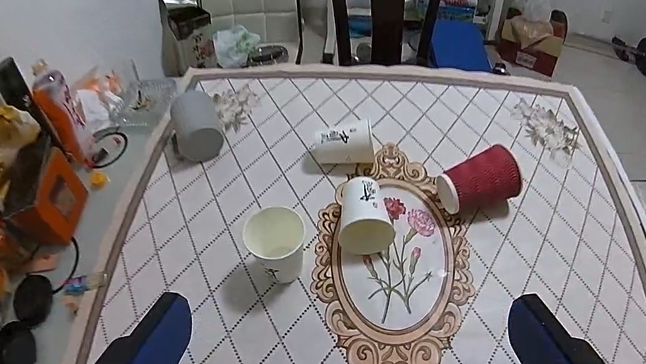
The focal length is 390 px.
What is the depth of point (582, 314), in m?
0.453
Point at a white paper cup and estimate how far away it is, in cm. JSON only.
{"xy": [276, 231], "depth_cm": 46.1}
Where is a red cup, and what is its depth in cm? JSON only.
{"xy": [489, 177], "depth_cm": 52.6}
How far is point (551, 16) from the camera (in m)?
2.115
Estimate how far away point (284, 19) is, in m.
1.416
